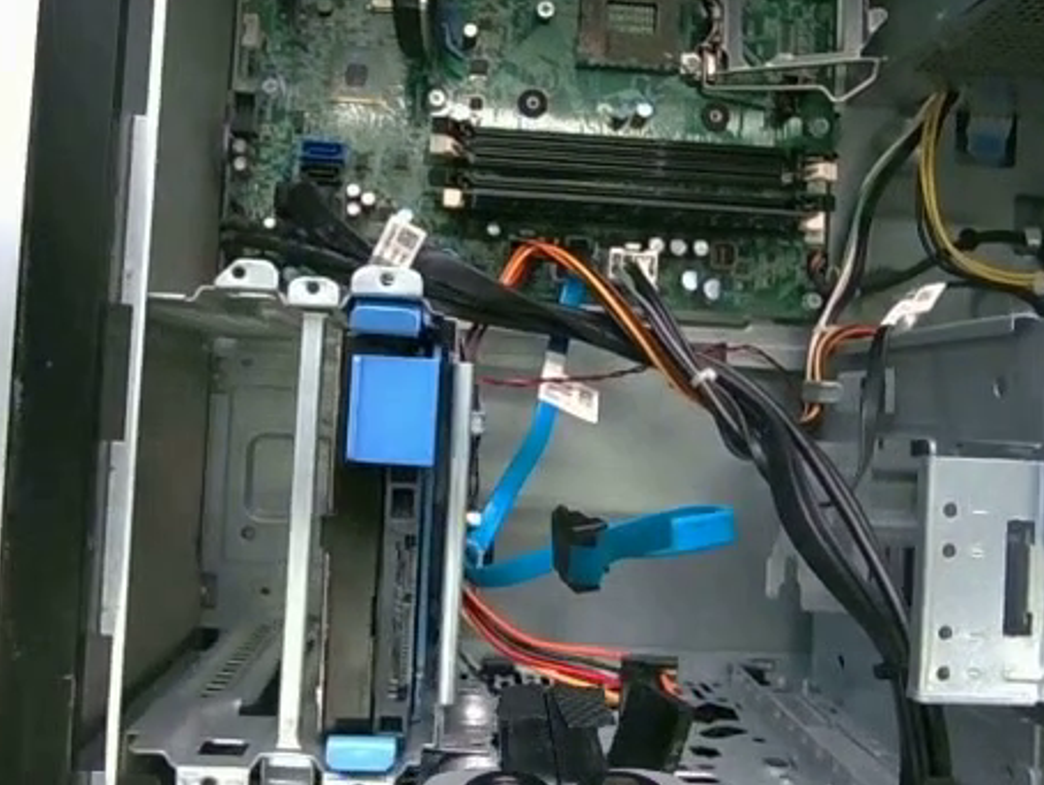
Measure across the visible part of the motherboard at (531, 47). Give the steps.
Physical size: about 25.1 cm
Edge pixels: (240, 24), (875, 75)
Apparent size = sqrt((875 - 240)^2 + (75 - 24)^2) = 637 px
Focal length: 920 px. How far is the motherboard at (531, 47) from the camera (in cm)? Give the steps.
Distance from the camera = focal length * physical size / apparent size = 920 * 25.1 / 637 = 36.3 cm
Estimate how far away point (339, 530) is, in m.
0.227
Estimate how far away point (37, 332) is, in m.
0.204
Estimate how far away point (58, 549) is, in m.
0.203
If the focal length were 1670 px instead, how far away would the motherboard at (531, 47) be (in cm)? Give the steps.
Distance from the camera = focal length * physical size / apparent size = 1670 * 25.1 / 637 = 65.8 cm
